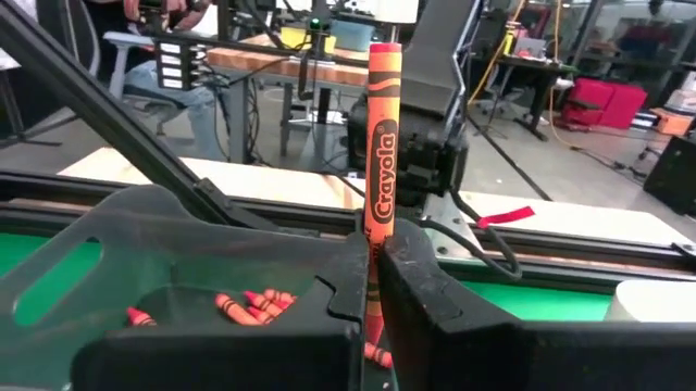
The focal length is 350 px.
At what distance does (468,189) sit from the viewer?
2333mm

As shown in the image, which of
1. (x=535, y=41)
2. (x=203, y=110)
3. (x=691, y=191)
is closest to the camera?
(x=203, y=110)

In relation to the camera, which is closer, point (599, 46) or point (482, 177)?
point (482, 177)

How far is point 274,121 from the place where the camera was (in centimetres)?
281.4

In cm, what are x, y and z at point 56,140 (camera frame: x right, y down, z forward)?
(-190.4, -34.2, 229.7)

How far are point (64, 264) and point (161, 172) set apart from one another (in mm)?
105

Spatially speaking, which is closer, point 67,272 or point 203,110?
point 67,272

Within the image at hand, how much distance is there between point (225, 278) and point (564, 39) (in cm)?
497.5

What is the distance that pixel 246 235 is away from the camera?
23.7cm

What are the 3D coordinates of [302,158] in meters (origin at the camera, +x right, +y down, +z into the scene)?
(-0.274, -0.222, 2.267)

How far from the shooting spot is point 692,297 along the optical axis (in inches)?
7.74

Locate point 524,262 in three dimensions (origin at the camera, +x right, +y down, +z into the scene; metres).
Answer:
(0.160, 0.062, 0.315)

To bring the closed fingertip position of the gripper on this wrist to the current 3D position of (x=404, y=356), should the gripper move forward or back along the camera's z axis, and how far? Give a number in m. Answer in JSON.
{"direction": "back", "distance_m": 0.029}

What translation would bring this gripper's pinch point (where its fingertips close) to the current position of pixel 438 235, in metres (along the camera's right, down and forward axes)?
(0.073, 0.020, 0.210)

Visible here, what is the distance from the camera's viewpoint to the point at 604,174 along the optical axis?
2954 mm

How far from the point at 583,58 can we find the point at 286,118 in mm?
3810

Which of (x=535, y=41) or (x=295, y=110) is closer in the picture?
(x=295, y=110)

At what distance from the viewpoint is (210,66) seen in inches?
54.98

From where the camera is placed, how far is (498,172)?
8.815ft

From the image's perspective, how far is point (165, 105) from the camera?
81.86 inches

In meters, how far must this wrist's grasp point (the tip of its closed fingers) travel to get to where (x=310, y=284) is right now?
0.157

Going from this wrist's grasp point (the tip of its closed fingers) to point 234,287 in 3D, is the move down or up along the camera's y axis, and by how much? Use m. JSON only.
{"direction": "down", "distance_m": 0.048}

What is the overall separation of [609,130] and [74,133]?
542.3cm

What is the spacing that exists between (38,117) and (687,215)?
4616 mm

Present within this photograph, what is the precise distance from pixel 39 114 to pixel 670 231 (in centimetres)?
332.3

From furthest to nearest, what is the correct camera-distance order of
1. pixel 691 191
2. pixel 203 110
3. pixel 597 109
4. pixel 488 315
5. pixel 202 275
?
pixel 597 109 > pixel 691 191 > pixel 203 110 > pixel 202 275 > pixel 488 315

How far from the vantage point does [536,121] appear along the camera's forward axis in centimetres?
381.4
